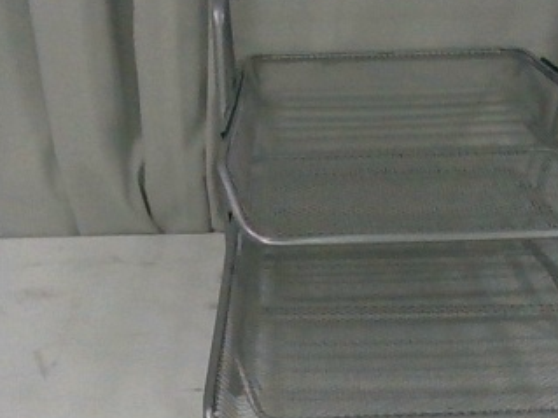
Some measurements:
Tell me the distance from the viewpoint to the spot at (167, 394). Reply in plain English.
The camera is separated from the spot at (167, 394) by 0.517 m.

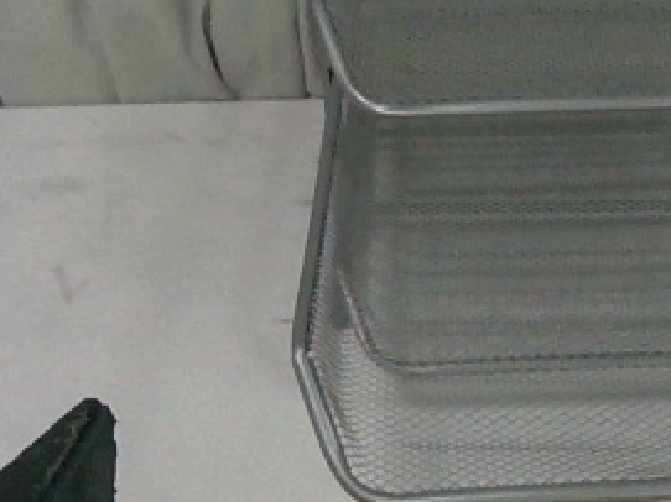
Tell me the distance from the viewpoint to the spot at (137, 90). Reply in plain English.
The camera is separated from the spot at (137, 90) by 0.728 m.

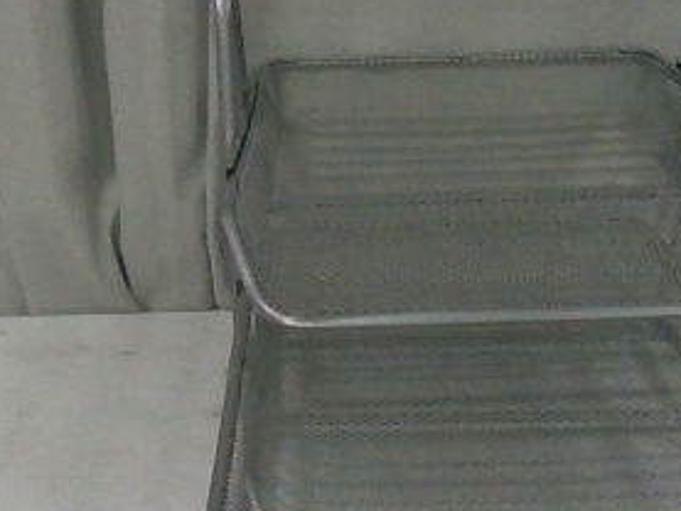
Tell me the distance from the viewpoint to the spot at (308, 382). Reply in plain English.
The camera is separated from the spot at (308, 382) by 0.624 m.

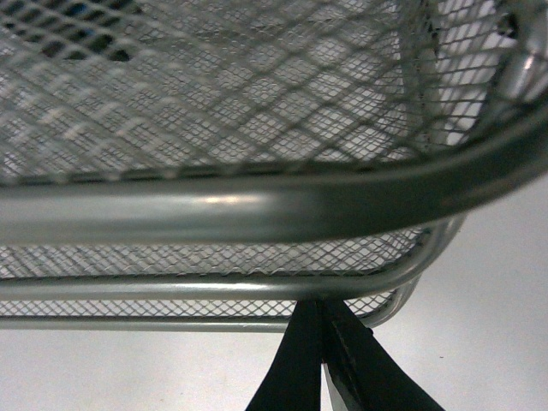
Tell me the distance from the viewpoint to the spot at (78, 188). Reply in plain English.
The camera is separated from the spot at (78, 188) by 0.066 m.

